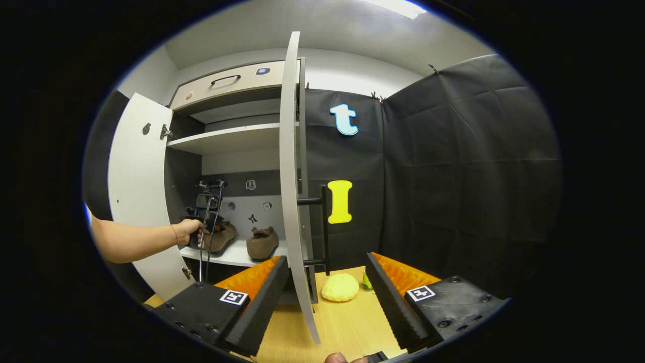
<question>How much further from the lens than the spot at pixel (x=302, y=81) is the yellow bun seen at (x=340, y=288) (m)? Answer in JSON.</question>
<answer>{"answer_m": 0.163}</answer>
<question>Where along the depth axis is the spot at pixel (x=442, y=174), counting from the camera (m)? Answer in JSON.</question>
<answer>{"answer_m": 0.650}</answer>
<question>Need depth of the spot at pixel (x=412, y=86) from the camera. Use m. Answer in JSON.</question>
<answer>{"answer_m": 0.733}</answer>
